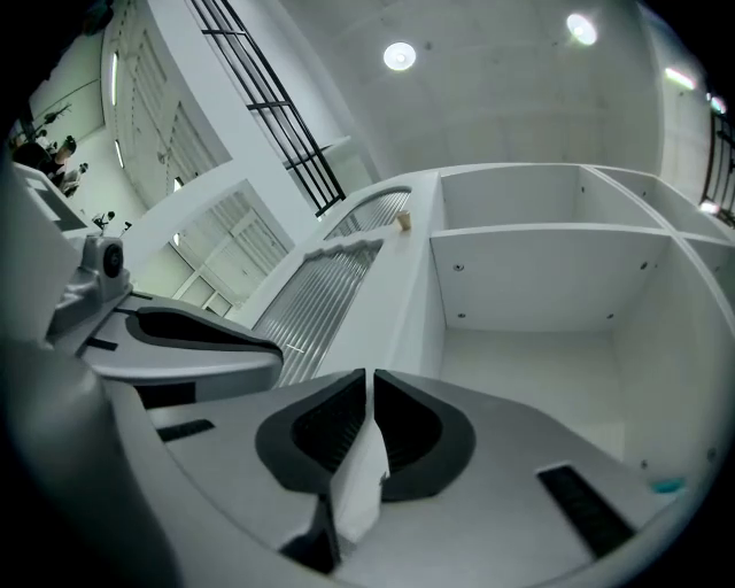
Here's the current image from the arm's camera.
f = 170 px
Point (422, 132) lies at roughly 325.4 cm from the camera.
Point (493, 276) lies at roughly 22.8 cm from the camera.
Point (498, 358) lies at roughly 28.1 cm from the camera.
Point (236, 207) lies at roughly 180.6 cm from the camera.
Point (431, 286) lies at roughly 22.9 cm from the camera.
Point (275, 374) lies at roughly 8.5 cm from the camera.
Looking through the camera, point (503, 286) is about 23.2 cm away.
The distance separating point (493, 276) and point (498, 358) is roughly 18.1 cm.
